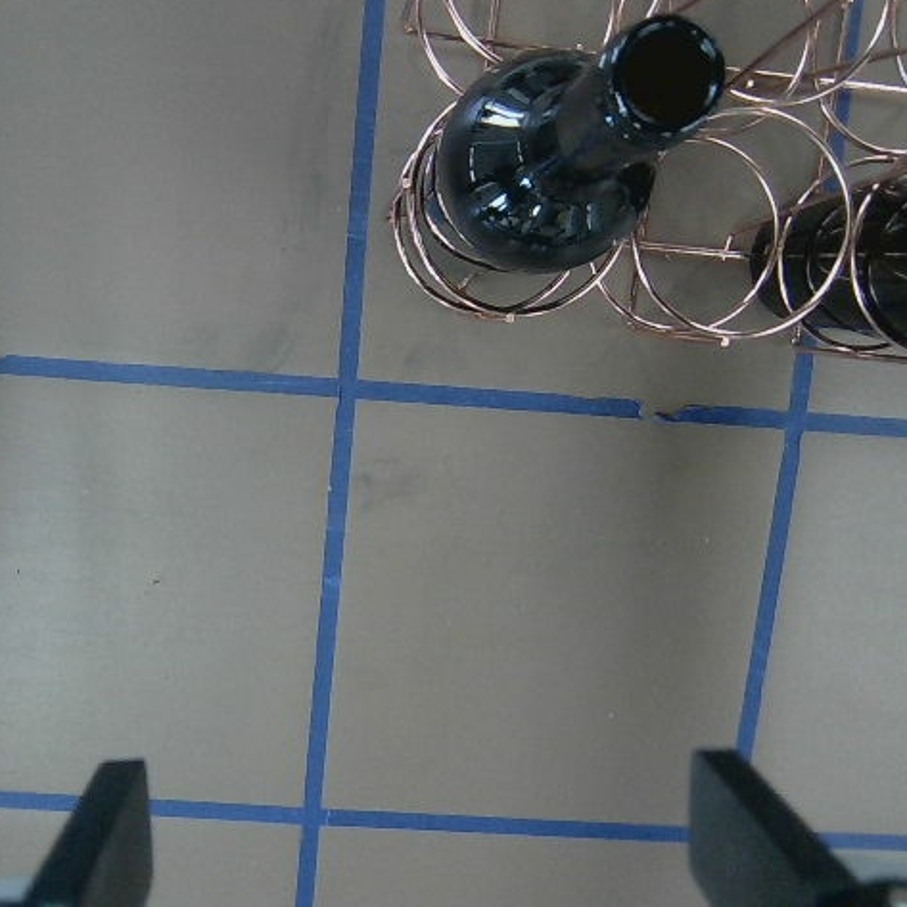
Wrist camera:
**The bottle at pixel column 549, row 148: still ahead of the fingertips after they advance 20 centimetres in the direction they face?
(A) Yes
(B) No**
B

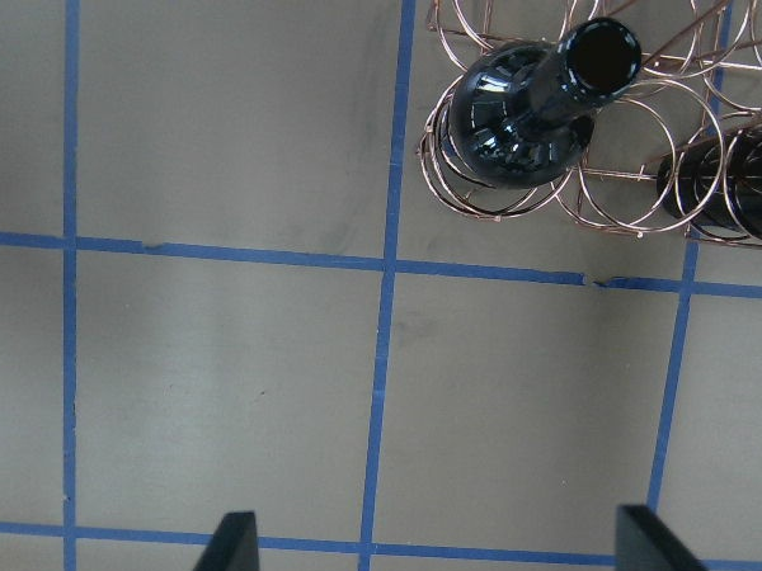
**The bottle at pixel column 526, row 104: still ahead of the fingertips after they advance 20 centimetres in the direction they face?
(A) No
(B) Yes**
A

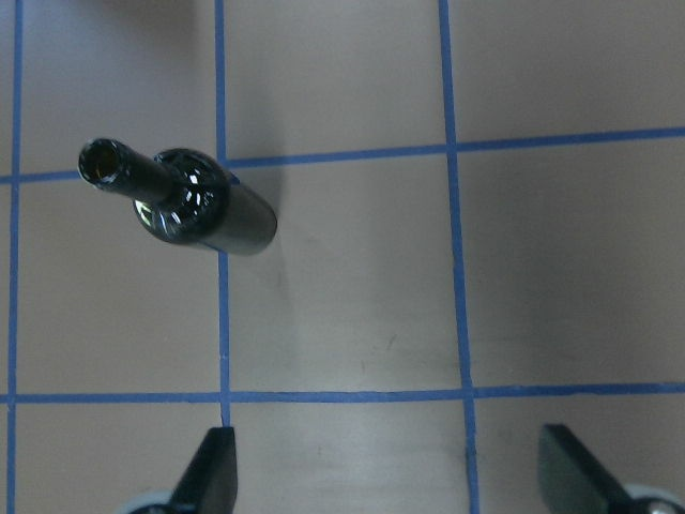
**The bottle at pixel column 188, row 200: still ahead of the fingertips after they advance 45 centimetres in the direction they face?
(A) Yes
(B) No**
B

